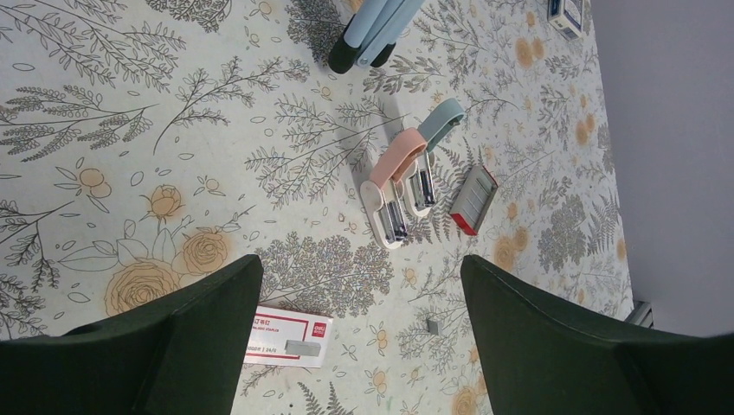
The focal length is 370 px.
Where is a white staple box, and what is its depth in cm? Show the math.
Position in the image: (290, 335)
Edges: (284, 366), (293, 311)
Apparent size = √((293 − 284)² + (366 − 311)²) = 56 px
True size ≈ 3.7 cm
Depth = focal length × true size ÷ apparent size = 370 × 3.7 ÷ 56 = 24.4 cm
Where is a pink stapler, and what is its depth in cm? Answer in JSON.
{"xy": [391, 177], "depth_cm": 29.9}
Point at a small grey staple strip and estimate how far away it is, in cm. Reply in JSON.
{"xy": [433, 325], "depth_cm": 35.5}
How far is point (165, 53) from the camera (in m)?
0.23
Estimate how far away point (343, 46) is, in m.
0.27
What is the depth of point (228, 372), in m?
0.11
